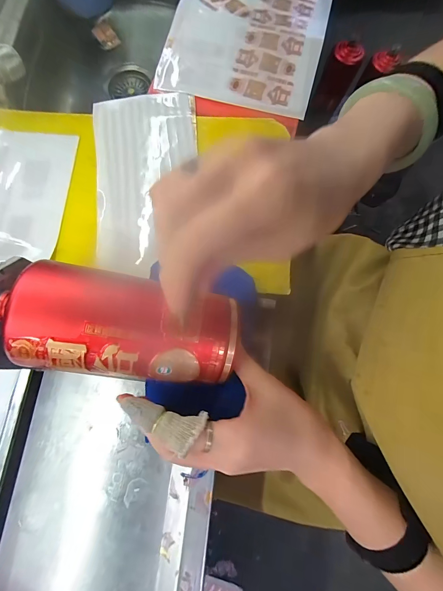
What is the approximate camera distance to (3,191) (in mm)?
363

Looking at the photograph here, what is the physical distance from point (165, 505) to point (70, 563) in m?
0.10

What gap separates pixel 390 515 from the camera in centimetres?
23.6

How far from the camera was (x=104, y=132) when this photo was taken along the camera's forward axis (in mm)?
371

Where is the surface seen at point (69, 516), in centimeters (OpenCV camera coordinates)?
(-15.1, 21.8, 28.2)

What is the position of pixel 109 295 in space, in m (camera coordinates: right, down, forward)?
(-0.088, -0.001, 0.222)

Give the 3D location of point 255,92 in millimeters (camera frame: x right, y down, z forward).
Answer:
(48, -289, 404)

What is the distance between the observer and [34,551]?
0.27 metres

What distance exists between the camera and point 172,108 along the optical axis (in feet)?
1.28

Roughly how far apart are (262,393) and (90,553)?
0.765ft

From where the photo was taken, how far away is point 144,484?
0.29 meters

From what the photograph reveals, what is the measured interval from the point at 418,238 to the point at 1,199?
1.574ft

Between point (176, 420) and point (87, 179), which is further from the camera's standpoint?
point (87, 179)

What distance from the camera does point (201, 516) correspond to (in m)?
0.28

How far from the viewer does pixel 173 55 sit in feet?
1.33

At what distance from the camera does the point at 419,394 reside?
6.80 inches

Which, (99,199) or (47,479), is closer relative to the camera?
(47,479)

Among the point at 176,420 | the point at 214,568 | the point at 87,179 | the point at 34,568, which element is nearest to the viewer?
the point at 176,420

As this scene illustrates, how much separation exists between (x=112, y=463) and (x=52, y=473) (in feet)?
0.20

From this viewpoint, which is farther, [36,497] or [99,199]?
[99,199]

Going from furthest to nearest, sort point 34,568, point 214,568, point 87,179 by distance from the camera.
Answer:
1. point 214,568
2. point 87,179
3. point 34,568

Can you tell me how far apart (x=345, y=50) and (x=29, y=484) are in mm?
1085

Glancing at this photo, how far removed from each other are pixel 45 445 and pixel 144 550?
14.4cm
